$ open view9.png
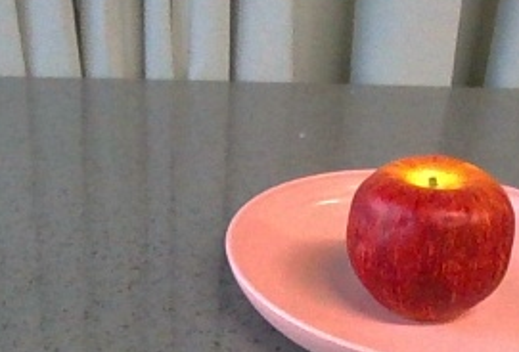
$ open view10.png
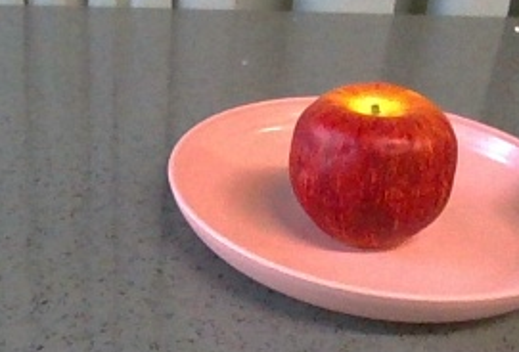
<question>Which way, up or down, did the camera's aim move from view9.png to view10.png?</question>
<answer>down</answer>
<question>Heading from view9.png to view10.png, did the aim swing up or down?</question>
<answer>down</answer>
